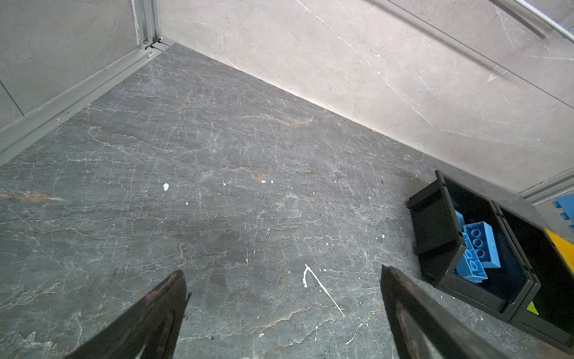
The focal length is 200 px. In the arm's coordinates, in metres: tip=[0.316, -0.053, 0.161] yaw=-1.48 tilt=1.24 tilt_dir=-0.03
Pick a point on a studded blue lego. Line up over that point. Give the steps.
Studded blue lego: at (479, 231)
Going straight down, the gripper lands at: (234, 331)
Error right in the image ≈ 0.367 m
Error up in the image ≈ 0.127 m
Image right, in the arm's axes = (cos(yaw), sin(yaw)) = (cos(-1.48), sin(-1.48)) = (0.091, -0.996)
Image up, in the arm's axes = (-sin(yaw), cos(yaw)) = (0.996, 0.091)
Move = error right * image right + error up * image up = 0.367 * (0.091, -0.996) + 0.127 * (0.996, 0.091) = (0.160, -0.354) m
Goal = tip + move = (0.316, -0.053) + (0.160, -0.354) = (0.476, -0.407) m
Length of the move = sqrt(0.160^2 + (-0.354)^2) = 0.388 m
Lined up to begin with (within 0.02 m)? 0.388 >= 0.02, so no
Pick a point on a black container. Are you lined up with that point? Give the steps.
Black container: at (497, 296)
Going straight down, the gripper lands at: (234, 331)
Error right in the image ≈ 0.357 m
Error up in the image ≈ 0.044 m
Image right, in the arm's axes = (cos(yaw), sin(yaw)) = (cos(-1.48), sin(-1.48)) = (0.091, -0.996)
Image up, in the arm's axes = (-sin(yaw), cos(yaw)) = (0.996, 0.091)
Move = error right * image right + error up * image up = 0.357 * (0.091, -0.996) + 0.044 * (0.996, 0.091) = (0.076, -0.352) m
Goal = tip + move = (0.316, -0.053) + (0.076, -0.352) = (0.392, -0.405) m
Length of the move = sqrt(0.076^2 + (-0.352)^2) = 0.360 m
Lined up (within 0.02 m)? 0.360 >= 0.02, so no
